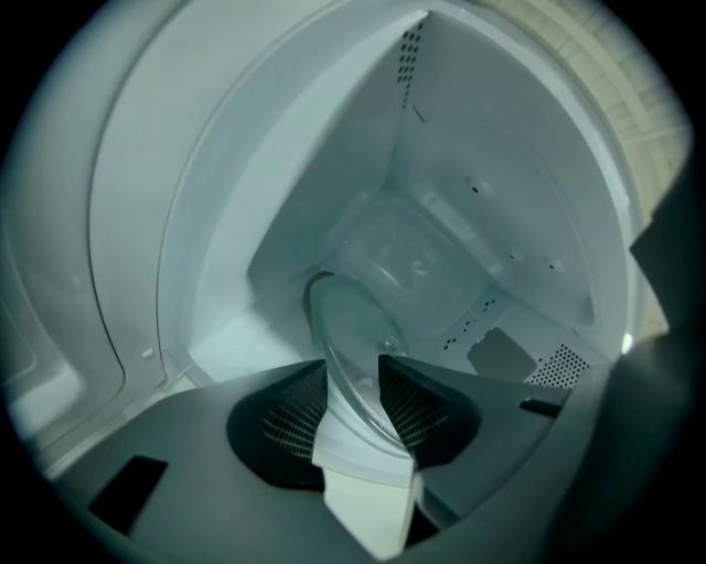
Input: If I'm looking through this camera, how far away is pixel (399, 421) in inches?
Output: 3.0 in, roughly.
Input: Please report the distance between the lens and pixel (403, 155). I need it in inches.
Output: Its depth is about 5.5 in.
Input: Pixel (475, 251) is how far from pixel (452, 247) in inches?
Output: Close to 1.5 in.
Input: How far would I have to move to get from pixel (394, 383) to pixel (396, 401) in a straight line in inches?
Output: ~0.5 in
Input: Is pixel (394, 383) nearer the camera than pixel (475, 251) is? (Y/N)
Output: Y
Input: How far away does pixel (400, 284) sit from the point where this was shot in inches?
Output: The camera is 11.1 in from pixel (400, 284).
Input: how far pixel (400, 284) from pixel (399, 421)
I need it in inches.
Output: Roughly 8.9 in in a straight line.
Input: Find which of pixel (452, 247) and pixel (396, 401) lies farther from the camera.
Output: Pixel (452, 247) is deeper.
